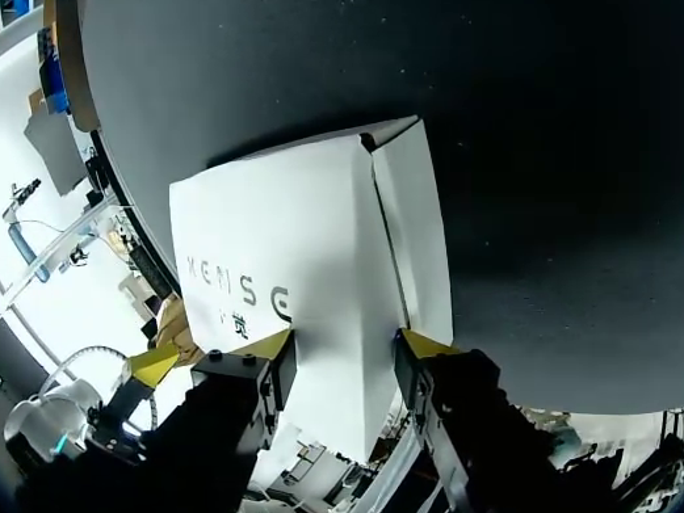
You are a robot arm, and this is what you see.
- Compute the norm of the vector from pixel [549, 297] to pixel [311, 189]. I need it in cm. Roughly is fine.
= 12
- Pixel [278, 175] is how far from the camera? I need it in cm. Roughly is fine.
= 10
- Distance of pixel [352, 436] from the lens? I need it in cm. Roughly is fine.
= 11
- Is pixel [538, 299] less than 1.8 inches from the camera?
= no
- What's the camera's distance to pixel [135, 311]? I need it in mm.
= 2576
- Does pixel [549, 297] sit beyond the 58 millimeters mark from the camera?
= yes
